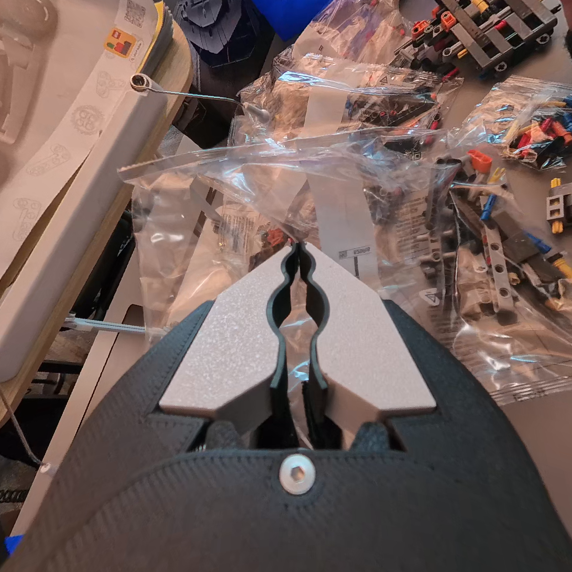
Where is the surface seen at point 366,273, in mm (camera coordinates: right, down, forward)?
(49, -8, 169)

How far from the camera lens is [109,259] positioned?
1.193 m

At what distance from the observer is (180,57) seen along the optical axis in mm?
215

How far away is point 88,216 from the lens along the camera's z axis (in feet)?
0.612

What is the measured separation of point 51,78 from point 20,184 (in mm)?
75

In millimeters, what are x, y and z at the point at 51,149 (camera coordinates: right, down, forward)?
(-145, -86, 183)

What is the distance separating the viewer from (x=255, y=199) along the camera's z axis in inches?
6.53

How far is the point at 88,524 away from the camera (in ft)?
0.154

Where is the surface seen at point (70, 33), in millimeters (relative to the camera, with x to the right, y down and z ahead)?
(-141, -167, 190)

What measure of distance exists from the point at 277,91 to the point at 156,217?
20.6cm

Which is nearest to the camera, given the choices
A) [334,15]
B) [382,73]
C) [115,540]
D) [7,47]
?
[115,540]

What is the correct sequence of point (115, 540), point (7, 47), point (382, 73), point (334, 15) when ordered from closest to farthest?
point (115, 540) < point (7, 47) < point (382, 73) < point (334, 15)

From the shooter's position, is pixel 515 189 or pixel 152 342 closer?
pixel 515 189

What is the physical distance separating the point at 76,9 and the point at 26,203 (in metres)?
0.136

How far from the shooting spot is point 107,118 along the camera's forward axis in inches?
7.47

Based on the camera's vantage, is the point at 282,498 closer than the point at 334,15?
Yes

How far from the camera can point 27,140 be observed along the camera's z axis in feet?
0.594

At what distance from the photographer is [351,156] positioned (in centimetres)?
18.0

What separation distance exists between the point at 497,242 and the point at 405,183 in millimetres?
69

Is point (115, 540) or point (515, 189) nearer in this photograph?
point (115, 540)

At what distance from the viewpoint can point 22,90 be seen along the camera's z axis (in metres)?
0.185

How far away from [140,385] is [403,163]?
20.0 centimetres

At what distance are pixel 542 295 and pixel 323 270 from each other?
0.150 metres
